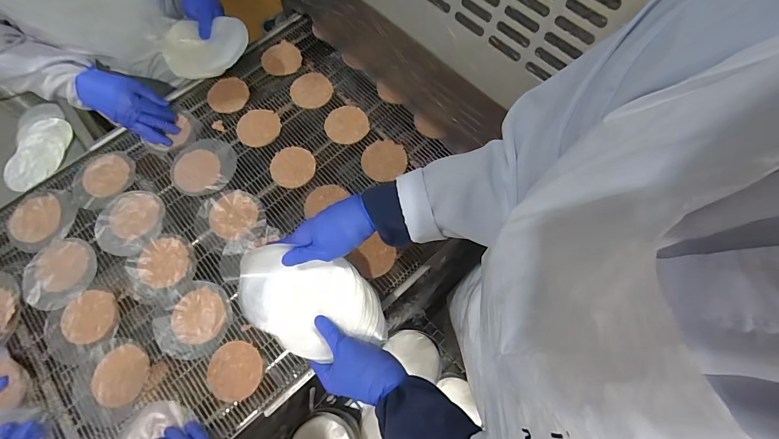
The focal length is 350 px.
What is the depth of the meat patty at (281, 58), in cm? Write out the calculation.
Endpoints: (261, 58), (302, 58)
Physical size ≈ 9.1 cm
Size in the image = 302 - 261 = 41 px
Distance = focal length · physical size / size in the image = 350 · 9.1 / 41 = 77.7 cm
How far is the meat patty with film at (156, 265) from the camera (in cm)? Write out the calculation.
Endpoints: (131, 293), (191, 246)
Physical size ≈ 13.2 cm
Size in the image = √((191 - 131)² + (293 - 246)²) = 76 px
Distance = focal length · physical size / size in the image = 350 · 13.2 / 76 = 60.8 cm
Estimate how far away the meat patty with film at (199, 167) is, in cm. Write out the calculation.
Endpoints: (171, 167), (236, 167)
Physical size ≈ 12.7 cm
Size in the image = 236 - 171 = 65 px
Distance = focal length · physical size / size in the image = 350 · 12.7 / 65 = 68.4 cm
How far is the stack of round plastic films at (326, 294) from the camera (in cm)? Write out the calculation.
Endpoints: (238, 302), (380, 302)
Physical size ≈ 18.5 cm
Size in the image = 380 - 238 = 142 px
Distance = focal length · physical size / size in the image = 350 · 18.5 / 142 = 45.6 cm
